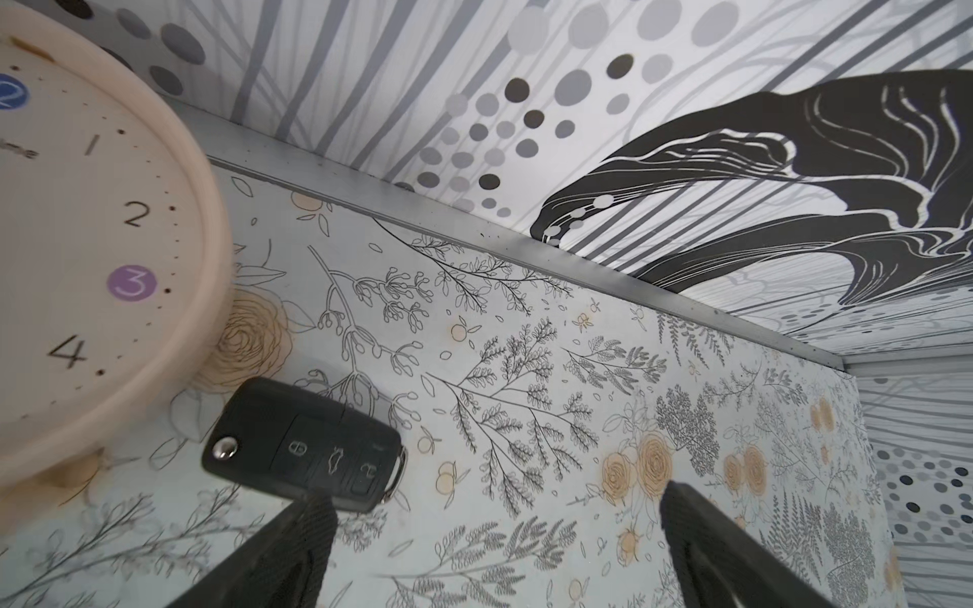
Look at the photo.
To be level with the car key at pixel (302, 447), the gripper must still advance 3.0 cm.
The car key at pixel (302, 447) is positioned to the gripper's left.
